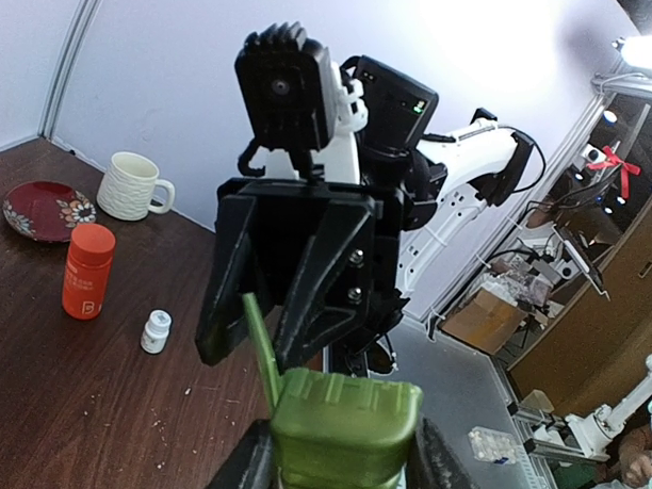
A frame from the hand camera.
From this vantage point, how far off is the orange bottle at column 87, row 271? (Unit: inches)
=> 12.8 inches.
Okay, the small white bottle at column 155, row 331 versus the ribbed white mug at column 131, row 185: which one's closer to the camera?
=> I'd say the small white bottle.
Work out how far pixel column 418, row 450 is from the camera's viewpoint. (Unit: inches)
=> It's 2.9 inches away.
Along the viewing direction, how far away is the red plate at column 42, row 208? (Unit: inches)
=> 17.2 inches.
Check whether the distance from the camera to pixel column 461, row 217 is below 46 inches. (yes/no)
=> yes
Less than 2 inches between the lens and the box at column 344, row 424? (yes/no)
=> no
